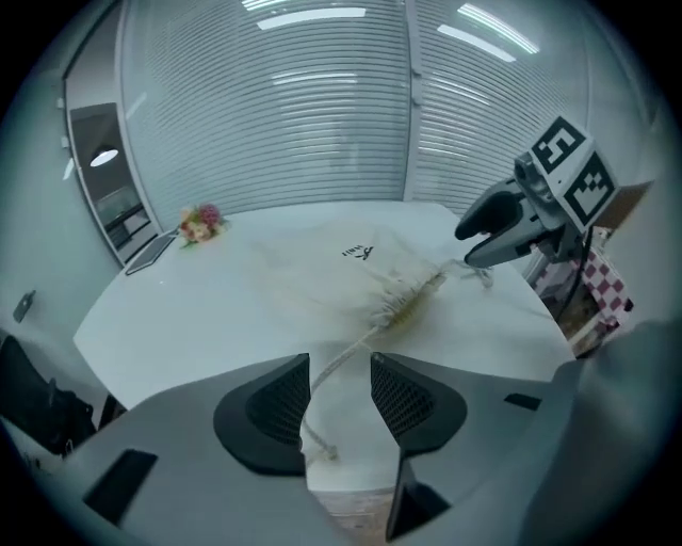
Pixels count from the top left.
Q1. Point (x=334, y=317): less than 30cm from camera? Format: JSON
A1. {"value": true}

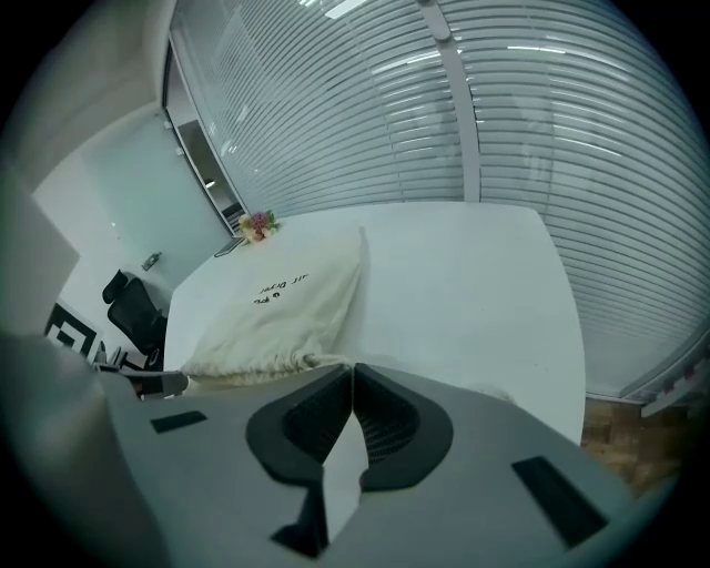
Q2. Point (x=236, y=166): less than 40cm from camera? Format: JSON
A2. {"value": false}

